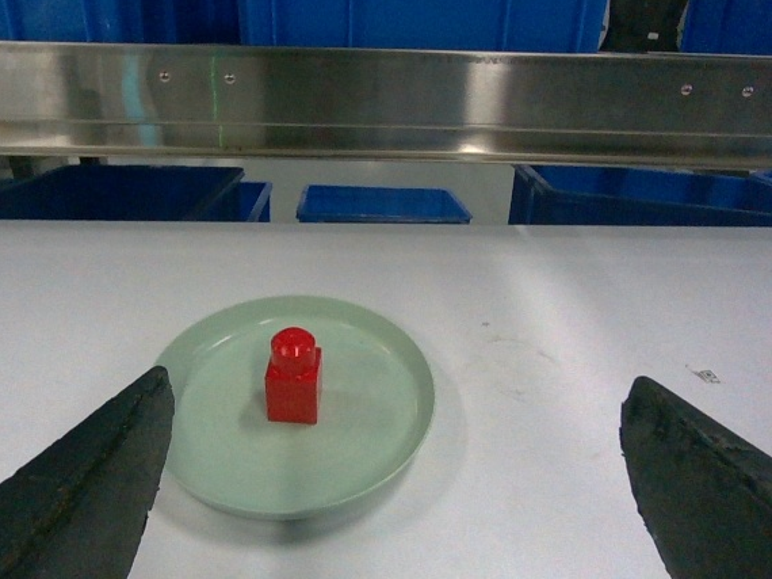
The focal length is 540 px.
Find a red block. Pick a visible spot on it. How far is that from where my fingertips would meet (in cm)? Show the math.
Where the fingertips would meet: at (392, 390), depth: about 10.1 cm
Red block: at (291, 378), depth: about 31.5 cm
Ahead = object depth - fingertip depth = 31.5 - 10.1 = 21.4 cm
Right of the fingertips: about -3.9 cm
Down from the fingertips: about 4.2 cm
Distance = sqrt(ahead^2 + right^2 + down^2) = sqrt(21.4^2 + (-3.9)^2 + 4.2^2) = 22.2 cm
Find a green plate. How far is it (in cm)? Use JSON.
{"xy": [255, 467], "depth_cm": 30.6}
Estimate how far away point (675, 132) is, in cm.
50.3
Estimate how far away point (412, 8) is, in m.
0.46
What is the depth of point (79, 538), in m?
0.07
